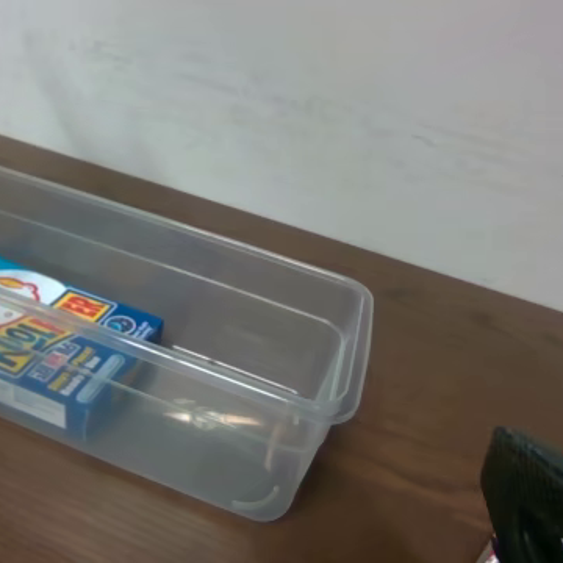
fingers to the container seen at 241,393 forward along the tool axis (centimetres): 11
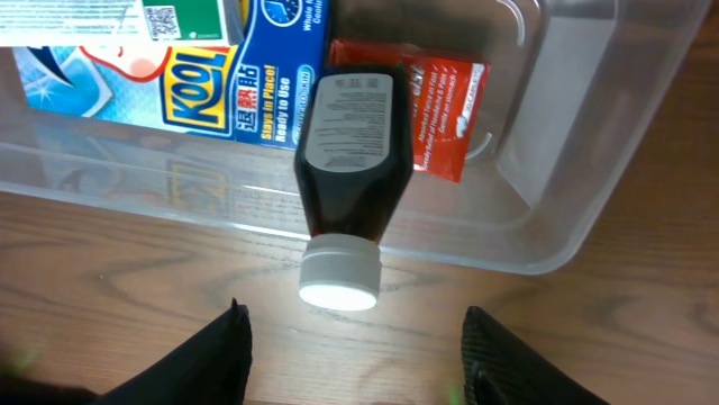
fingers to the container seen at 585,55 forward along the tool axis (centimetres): 11
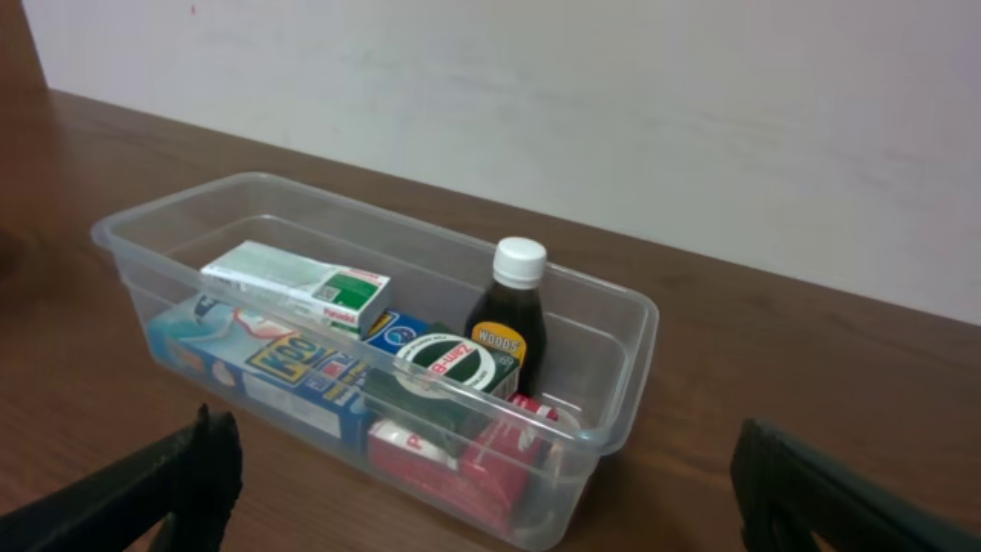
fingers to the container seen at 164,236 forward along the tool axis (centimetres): 24
